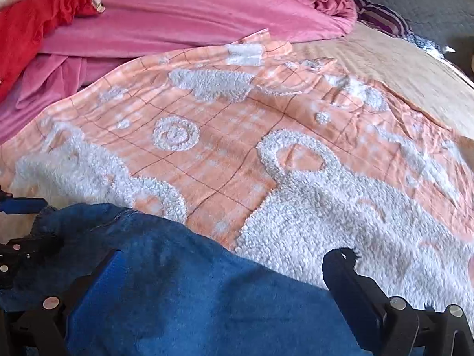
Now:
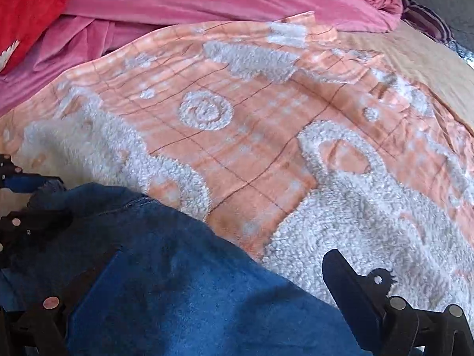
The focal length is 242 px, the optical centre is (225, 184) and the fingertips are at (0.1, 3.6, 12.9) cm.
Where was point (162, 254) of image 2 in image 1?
[151, 252]
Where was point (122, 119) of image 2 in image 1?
[104, 148]
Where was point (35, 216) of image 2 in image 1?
[34, 240]
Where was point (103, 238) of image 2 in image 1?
[98, 248]
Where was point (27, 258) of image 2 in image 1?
[29, 274]
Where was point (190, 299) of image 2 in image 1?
[179, 285]
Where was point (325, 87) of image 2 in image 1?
[278, 100]
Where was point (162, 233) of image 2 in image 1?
[149, 235]
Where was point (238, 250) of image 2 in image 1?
[215, 244]
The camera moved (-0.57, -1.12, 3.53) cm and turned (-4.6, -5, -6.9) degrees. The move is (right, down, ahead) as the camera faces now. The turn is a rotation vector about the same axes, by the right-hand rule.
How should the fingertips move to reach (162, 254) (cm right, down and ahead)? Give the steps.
In image 1: (151, 252)
Lens distortion: small
Corrected for the turn = (151, 252) rotated by (4.6, 5, 6.9) degrees = (168, 222)
Shift in y = 222 - 254 = -32 px
Pixels from centre = 222 - 184 = 38 px
Depth = (focal length × move down - pixels from centre × move ahead) / shift = (242 × (-1.12) - 38 × 3.53) / (-32) = (-271.04 - 134.14) / (-32) = -405.18 / (-32) = 12.7 cm
Right of the camera ≈ -3.5 cm
Down from the camera ≈ 3.9 cm
Offset = (right, down, depth) - fingertips = (-3.5, 3.9, 12.7) - (0.1, 3.6, 12.9) = (-3.6, 0.3, -0.2) cm
If I closed now, would that point be between the fingertips? maybe
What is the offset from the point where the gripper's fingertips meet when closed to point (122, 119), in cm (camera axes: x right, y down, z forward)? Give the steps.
In image 1: (104, 148)
Lens distortion: too large to triangulate
Depth by eye ≈ 22.7 cm
Right of the camera ≈ -10.6 cm
Down from the camera ≈ -6.7 cm
Offset = (right, down, depth) - fingertips = (-10.6, -6.7, 22.7) - (0.1, 3.6, 12.9) = (-10.7, -10.3, 9.8) cm
If I closed now, would that point be between the fingertips? no
